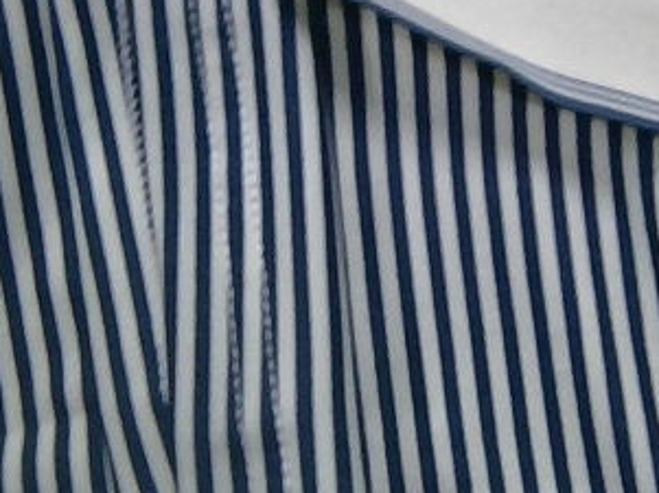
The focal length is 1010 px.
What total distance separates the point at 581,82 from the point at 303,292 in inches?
2.55

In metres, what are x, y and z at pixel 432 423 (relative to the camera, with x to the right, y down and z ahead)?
(0.019, 0.033, 0.187)

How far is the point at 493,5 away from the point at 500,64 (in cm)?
1.3

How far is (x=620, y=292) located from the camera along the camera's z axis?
0.608 feet

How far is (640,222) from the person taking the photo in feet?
0.610

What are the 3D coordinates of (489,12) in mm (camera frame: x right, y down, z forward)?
(30, -44, 189)

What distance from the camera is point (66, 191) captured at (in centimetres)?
19.9

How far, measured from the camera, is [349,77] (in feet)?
0.639

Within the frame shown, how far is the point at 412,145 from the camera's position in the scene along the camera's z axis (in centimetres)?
19.3

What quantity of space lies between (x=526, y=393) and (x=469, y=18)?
71 millimetres

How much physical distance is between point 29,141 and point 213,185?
0.038m

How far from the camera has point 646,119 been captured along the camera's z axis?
0.181m

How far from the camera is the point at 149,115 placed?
0.196 metres

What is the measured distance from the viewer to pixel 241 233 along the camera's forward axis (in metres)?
0.190

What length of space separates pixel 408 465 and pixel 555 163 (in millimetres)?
63

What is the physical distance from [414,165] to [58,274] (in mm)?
71

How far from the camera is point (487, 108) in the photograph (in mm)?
192

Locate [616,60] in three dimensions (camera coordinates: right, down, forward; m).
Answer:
(0.053, -0.035, 0.184)
